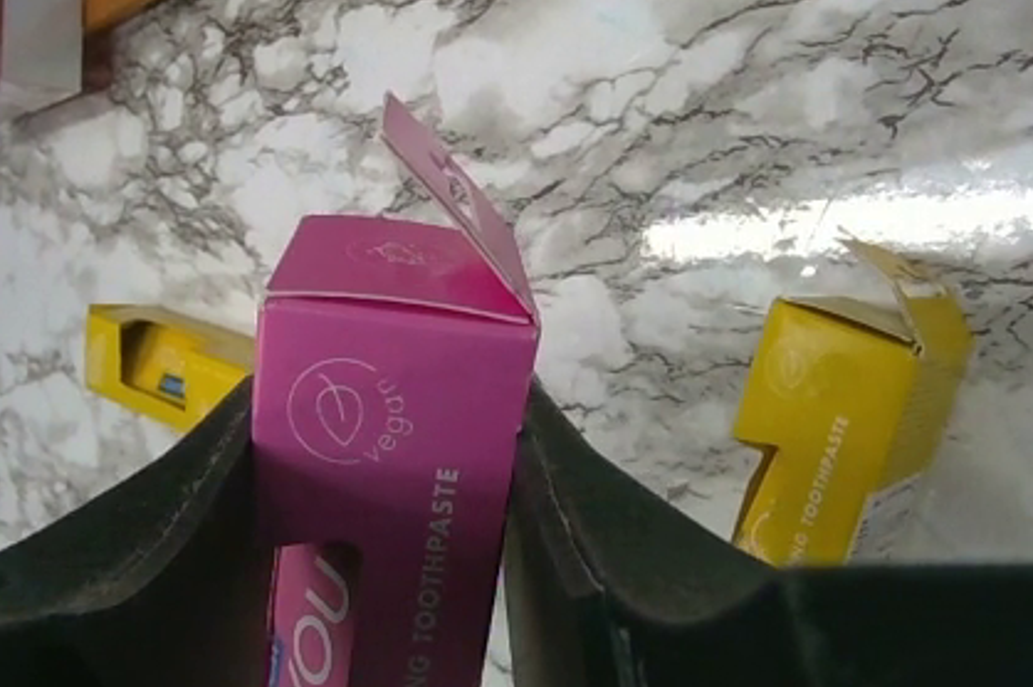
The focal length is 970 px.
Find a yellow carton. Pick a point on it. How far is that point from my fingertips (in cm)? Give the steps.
Where the fingertips would meet: pixel (389, 398), depth ≈ 14.9 cm
Yellow carton: pixel (853, 381), depth ≈ 19.7 cm
Ahead = object depth − fingertip depth = 19.7 − 14.9 = 4.8 cm
Right of the fingertips ≈ 9.3 cm
Down from the fingertips ≈ 0.3 cm
Total distance = √(ahead² + right² + down²) = √(4.8² + 9.3² + 0.3²) = 10.5 cm
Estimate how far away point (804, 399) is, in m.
0.204
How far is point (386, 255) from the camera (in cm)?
12.8
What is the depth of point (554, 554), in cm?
8.2
